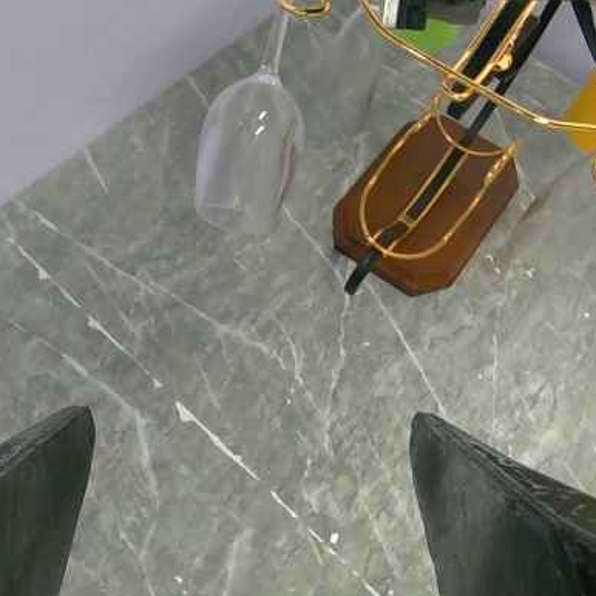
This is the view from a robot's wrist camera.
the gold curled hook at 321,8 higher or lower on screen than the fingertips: higher
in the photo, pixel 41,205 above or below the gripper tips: above
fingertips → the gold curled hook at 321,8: 0.300 metres
